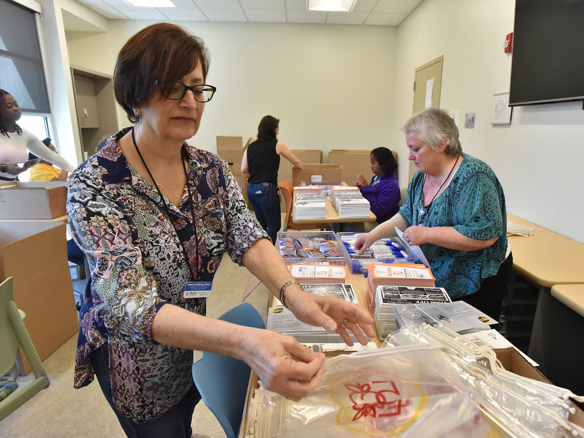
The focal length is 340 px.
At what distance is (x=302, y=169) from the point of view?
4529 millimetres

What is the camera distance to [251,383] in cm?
74

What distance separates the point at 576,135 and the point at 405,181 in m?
3.29

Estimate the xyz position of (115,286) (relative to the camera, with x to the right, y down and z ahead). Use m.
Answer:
(-0.38, 0.15, 0.76)

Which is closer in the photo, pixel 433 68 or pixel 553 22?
pixel 553 22

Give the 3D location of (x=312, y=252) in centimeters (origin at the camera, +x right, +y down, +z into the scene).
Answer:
(10, 17, 177)

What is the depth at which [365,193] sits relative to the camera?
3605 millimetres

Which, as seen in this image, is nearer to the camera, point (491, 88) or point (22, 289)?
point (22, 289)

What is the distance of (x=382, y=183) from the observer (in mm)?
3515

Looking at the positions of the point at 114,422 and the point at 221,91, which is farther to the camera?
the point at 221,91

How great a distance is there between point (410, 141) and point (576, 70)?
123 centimetres

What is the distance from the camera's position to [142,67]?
0.85 meters

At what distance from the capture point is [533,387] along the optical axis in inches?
25.8

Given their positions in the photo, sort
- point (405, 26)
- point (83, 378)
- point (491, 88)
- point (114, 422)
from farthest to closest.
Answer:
point (405, 26)
point (491, 88)
point (114, 422)
point (83, 378)

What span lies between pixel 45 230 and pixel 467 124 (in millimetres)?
3748

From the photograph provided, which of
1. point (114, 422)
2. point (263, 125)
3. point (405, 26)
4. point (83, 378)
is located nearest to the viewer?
point (83, 378)

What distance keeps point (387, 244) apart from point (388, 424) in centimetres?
131

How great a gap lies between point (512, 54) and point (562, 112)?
2.34ft

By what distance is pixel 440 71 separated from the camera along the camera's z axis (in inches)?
159

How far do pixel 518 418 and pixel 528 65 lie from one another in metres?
2.67

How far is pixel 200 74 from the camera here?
953mm

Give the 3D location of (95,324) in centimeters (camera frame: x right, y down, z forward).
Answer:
(-53, 29, 95)

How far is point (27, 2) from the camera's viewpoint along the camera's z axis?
4133 mm
